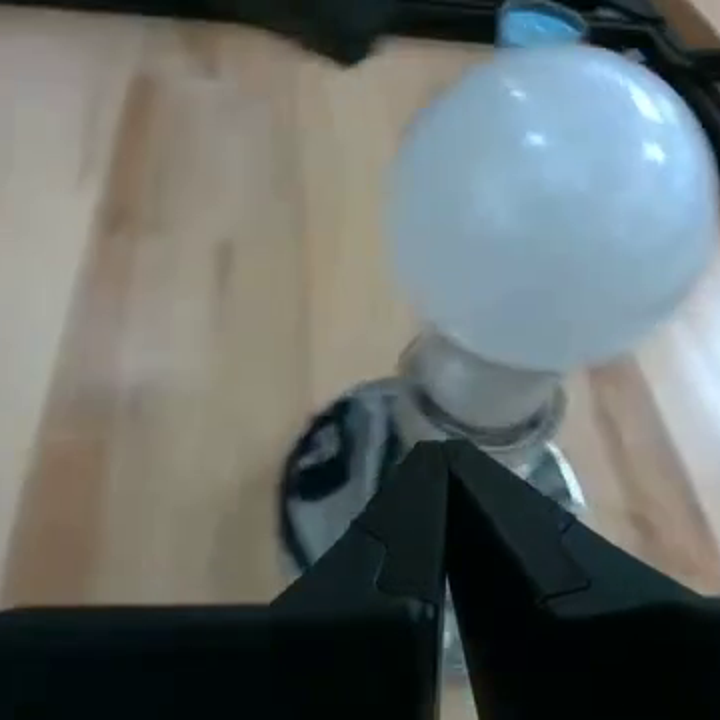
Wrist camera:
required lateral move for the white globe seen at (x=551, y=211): right
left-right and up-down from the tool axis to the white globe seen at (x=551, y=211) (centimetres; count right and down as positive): 1.5, -4.0
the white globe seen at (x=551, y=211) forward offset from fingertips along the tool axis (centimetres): 1.2
